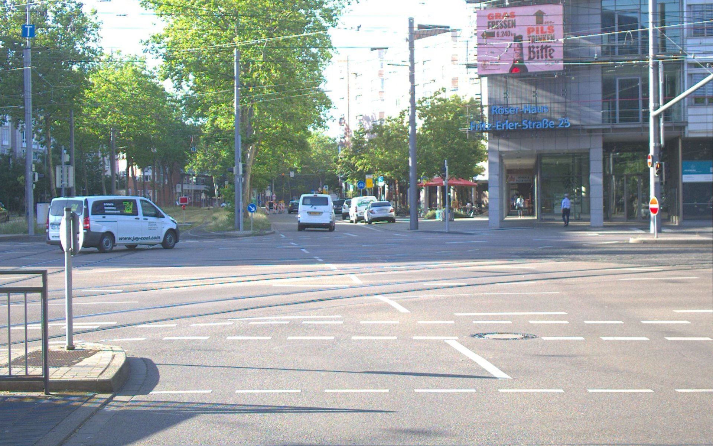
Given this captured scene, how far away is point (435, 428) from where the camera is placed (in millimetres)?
8630

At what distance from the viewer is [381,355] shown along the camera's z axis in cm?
1279

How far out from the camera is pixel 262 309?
18.6 m

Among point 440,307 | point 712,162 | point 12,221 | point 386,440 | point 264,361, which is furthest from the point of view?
point 12,221

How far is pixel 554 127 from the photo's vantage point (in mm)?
62302

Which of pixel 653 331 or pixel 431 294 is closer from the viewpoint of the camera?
pixel 653 331

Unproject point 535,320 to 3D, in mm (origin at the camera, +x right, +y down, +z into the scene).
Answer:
(2330, 1299, 16362)

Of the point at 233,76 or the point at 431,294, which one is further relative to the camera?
the point at 233,76

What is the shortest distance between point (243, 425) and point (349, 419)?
770 mm

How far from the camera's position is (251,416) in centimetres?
917

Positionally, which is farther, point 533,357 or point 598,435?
point 533,357

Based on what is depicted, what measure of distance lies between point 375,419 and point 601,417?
163 centimetres

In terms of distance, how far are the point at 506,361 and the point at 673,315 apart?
5.37 metres

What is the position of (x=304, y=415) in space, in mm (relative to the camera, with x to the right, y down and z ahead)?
(-358, 1408, 9162)

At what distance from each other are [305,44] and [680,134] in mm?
21814

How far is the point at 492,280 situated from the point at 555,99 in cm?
4050

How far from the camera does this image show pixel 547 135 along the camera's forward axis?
6263cm

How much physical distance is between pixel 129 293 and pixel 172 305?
2.90 metres

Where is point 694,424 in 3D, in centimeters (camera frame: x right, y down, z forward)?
(235, 141, 879)

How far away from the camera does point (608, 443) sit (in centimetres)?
820

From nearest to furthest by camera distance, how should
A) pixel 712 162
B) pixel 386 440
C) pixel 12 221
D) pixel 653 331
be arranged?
pixel 386 440
pixel 653 331
pixel 712 162
pixel 12 221

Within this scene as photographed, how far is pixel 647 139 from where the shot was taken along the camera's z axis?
67.3m

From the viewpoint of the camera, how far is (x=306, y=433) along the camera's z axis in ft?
28.0
